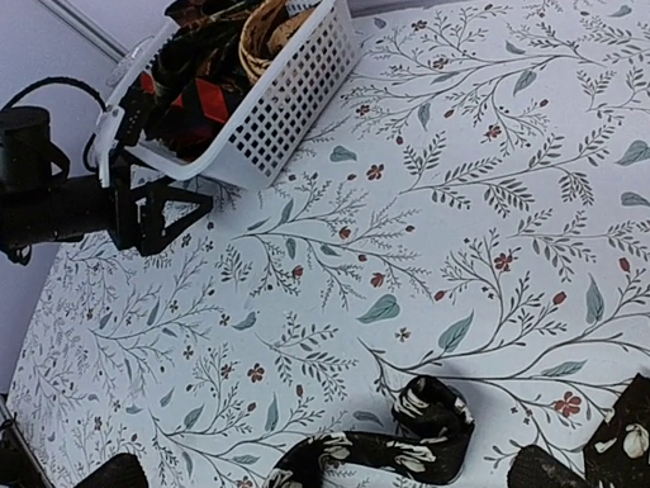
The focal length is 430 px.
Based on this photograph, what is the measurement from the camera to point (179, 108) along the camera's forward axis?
1.314 ft

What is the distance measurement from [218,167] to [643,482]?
38.5 cm

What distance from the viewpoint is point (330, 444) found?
0.253 metres

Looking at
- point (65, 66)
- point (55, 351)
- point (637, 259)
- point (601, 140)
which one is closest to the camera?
point (637, 259)

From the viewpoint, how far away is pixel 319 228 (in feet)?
1.244

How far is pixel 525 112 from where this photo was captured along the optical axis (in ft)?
1.039

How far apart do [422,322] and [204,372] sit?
0.211 meters

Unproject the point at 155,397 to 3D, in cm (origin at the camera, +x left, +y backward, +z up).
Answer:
(17.6, -40.4, -15.8)

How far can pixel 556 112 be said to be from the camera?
0.301 m

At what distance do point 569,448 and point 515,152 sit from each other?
0.706ft

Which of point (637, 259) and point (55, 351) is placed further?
point (55, 351)

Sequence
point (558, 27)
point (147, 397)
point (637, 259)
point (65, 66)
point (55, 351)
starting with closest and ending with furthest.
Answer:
point (637, 259) → point (558, 27) → point (147, 397) → point (55, 351) → point (65, 66)

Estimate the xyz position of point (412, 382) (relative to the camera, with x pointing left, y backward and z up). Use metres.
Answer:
(-0.053, -0.250, -0.084)

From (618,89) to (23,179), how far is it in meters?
0.489

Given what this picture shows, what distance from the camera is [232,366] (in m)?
0.367

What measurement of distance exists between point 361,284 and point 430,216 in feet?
0.246

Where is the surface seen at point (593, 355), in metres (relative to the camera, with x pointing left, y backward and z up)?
(-0.164, -0.223, -0.067)

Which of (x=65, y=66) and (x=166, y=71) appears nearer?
(x=166, y=71)

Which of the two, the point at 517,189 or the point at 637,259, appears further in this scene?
the point at 517,189

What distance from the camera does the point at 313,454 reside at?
0.263 metres

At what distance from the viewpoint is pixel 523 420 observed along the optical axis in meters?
0.231

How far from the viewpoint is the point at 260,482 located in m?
0.304

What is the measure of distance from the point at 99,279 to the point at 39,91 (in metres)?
0.429
